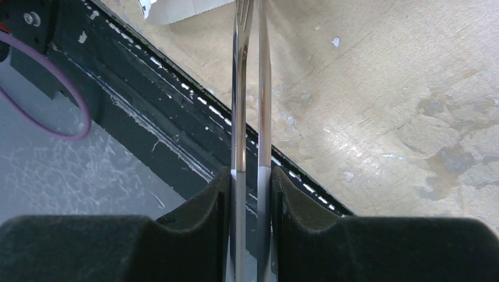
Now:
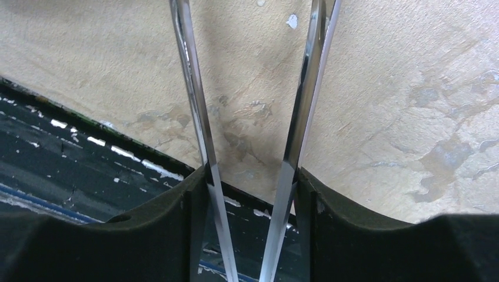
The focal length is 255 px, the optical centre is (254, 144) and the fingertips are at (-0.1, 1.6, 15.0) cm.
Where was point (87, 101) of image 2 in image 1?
[204, 75]
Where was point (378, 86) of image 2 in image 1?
[394, 93]
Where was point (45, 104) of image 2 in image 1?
[181, 74]
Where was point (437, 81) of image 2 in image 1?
[442, 97]
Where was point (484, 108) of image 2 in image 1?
[486, 125]
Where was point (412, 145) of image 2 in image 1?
[419, 145]
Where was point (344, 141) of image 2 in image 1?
[363, 131]
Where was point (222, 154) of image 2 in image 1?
[275, 124]
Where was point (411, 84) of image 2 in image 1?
[420, 96]
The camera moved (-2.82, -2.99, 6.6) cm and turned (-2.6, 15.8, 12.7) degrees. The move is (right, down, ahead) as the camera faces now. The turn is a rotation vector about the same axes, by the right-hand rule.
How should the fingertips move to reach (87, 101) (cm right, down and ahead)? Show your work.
Same point in image 1: (204, 75)
Lens distortion: small
With the camera's turn undone = (204, 75) rotated by (2.6, -15.8, -12.7) degrees = (106, 77)
Disparity in y = 77 - 101 = -24 px
Pixels from centre = 77 - 144 = -67 px
Depth = (focal length * move down - pixels from centre * move ahead) / disparity = (255 * (-2.99) - (-67) * 6.6) / (-24) = (-762.45 - (-442.2)) / (-24) = -320.25 / (-24) = 13.3 cm
Right of the camera = (x - centre x) * depth / focal length = (87 - 254) * 13.3 / 255 = -8.7 cm
Down from the camera = (y - centre y) * depth / focal length = (101 - 144) * 13.3 / 255 = -2.2 cm
From the fingertips = (right, down, depth) - fingertips = (-8.7, -2.2, 13.3) - (-0.1, 1.6, 15.0) = (-8.6, -3.8, -1.7) cm
Between the fingers? no
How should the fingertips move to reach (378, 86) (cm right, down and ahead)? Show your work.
Same point in image 1: (394, 93)
Lens distortion: small
With the camera's turn undone = (394, 93) rotated by (2.6, -15.8, -12.7) degrees = (300, 67)
Disparity in x = 300 - 378 = -78 px
Pixels from centre = 300 - 254 = 46 px
Depth = (focal length * move right - pixels from centre * move ahead) / disparity = (255 * (-2.82) - 46 * 6.6) / (-78) = (-719.1 - 303.6) / (-78) = -1022.7 / (-78) = 13.1 cm
Right of the camera = (x - centre x) * depth / focal length = (378 - 254) * 13.1 / 255 = 6.4 cm
Down from the camera = (y - centre y) * depth / focal length = (86 - 144) * 13.1 / 255 = -3.0 cm
From the fingertips = (right, down, depth) - fingertips = (6.4, -3.0, 13.1) - (-0.1, 1.6, 15.0) = (6.5, -4.6, -1.9) cm
Between the fingers? no
